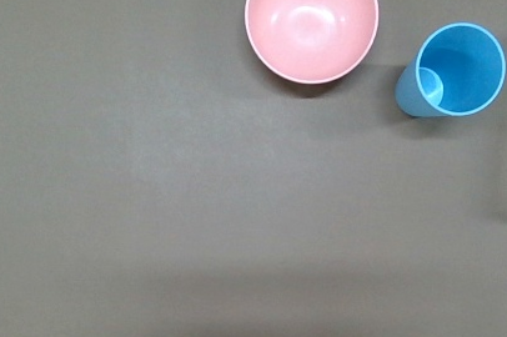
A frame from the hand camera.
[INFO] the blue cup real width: 8.7 centimetres
